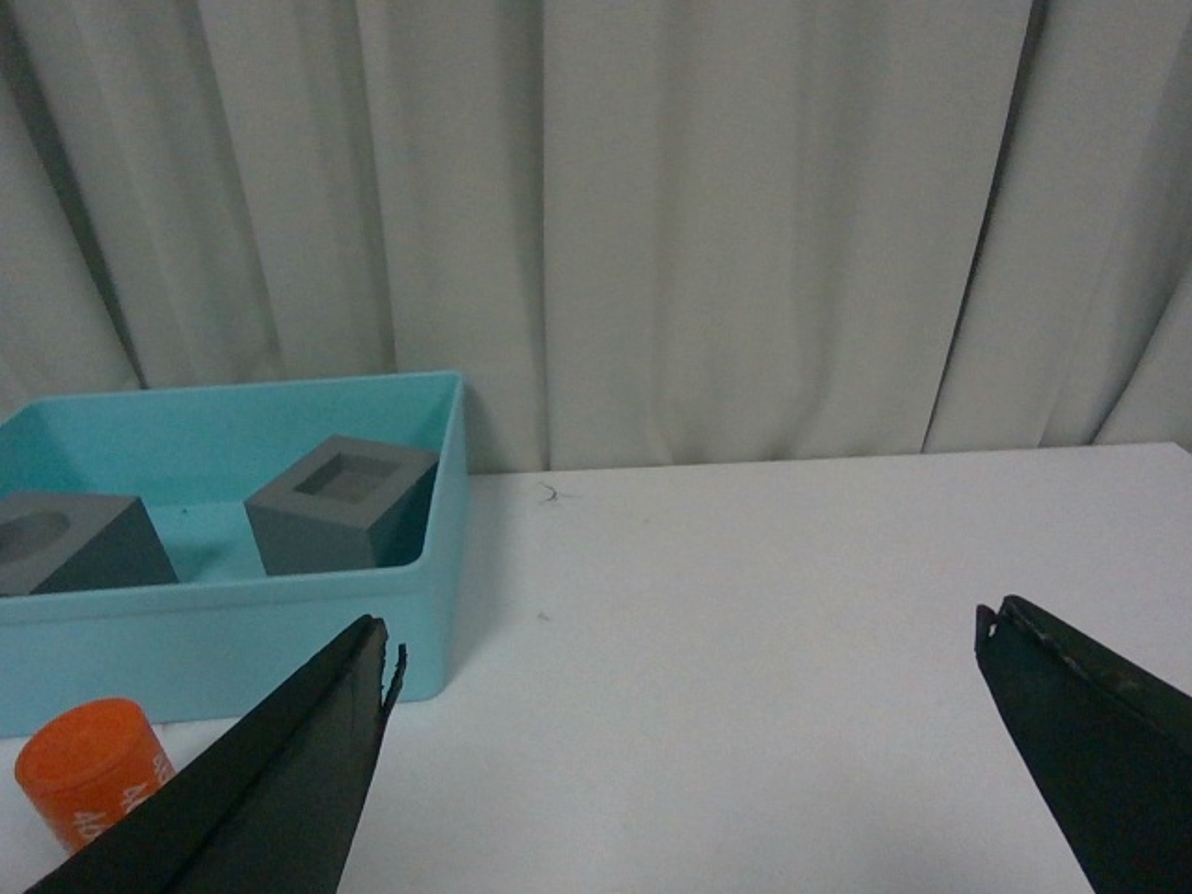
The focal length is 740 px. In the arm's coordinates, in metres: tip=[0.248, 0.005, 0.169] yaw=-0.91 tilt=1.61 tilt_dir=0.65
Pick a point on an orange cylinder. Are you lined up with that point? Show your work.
Orange cylinder: pixel (82, 768)
Where the gripper would land, going straight down: below the picture
Error right in the picture: about -0.215 m
Error up in the picture: about 0.121 m
Picture right, in the arm's axes = (cos(yaw), sin(yaw)) = (cos(-0.91), sin(-0.91)) = (0.614, -0.790)
Picture up, in the arm's axes = (-sin(yaw), cos(yaw)) = (0.790, 0.614)
Move = error right * picture right + error up * picture up = -0.215 * (0.614, -0.790) + 0.121 * (0.790, 0.614) = (-0.036, 0.244) m
Target = tip + move = (0.248, 0.005) + (-0.036, 0.244) = (0.212, 0.249) m
Distance to move = sqrt((-0.036)^2 + 0.244^2) = 0.247 m
Lined up (within 0.02 m)? 0.247 >= 0.02, so no
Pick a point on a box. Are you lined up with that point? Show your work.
Box: pixel (434, 557)
Where the gripper would land, going straight down: below the picture
Error right in the picture: about -0.098 m
Error up in the picture: about 0.241 m
Picture right, in the arm's axes = (cos(yaw), sin(yaw)) = (cos(-0.91), sin(-0.91)) = (0.614, -0.790)
Picture up, in the arm's axes = (-sin(yaw), cos(yaw)) = (0.790, 0.614)
Move = error right * picture right + error up * picture up = -0.098 * (0.614, -0.790) + 0.241 * (0.790, 0.614) = (0.130, 0.225) m
Target = tip + move = (0.248, 0.005) + (0.130, 0.225) = (0.378, 0.230) m
Distance to move = sqrt(0.130^2 + 0.225^2) = 0.260 m
Lined up (within 0.02 m)? 0.260 >= 0.02, so no
